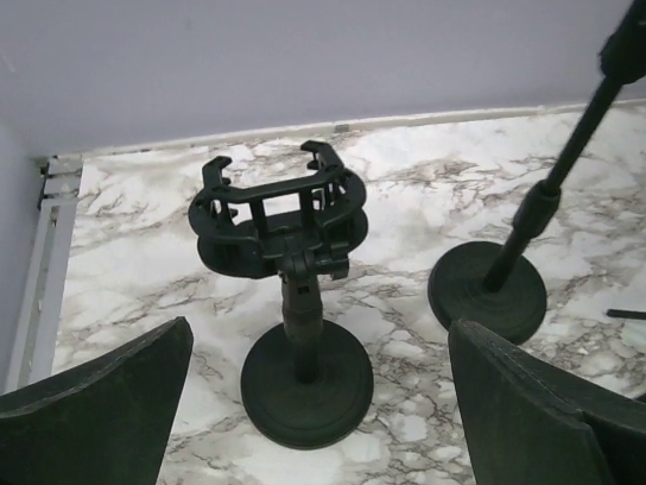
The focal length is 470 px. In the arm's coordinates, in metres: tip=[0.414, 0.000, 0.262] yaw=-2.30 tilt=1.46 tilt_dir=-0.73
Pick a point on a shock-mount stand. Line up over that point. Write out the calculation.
Shock-mount stand: at (306, 382)
Going straight down, the gripper lands at: (325, 477)
Offset right in the picture ~ -0.017 m
Offset up in the picture ~ 0.067 m
Picture right, in the arm's axes = (cos(yaw), sin(yaw)) = (cos(-2.30), sin(-2.30)) = (-0.666, -0.746)
Picture up, in the arm's axes = (-sin(yaw), cos(yaw)) = (0.746, -0.666)
Move = offset right * picture right + offset up * picture up = -0.017 * (-0.666, -0.746) + 0.067 * (0.746, -0.666) = (0.061, -0.032) m
Goal = tip + move = (0.414, 0.000) + (0.061, -0.032) = (0.475, -0.032) m
Distance to move = sqrt(0.061**2 + (-0.032)**2) = 0.069 m
Lined up already (within 0.02 m)? 0.069 >= 0.02, so no
